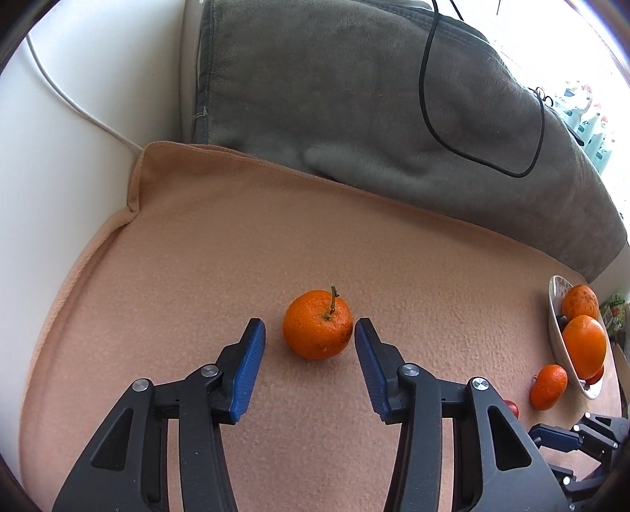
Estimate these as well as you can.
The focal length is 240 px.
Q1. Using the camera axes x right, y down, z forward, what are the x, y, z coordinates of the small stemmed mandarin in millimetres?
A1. (3, 32, 111)

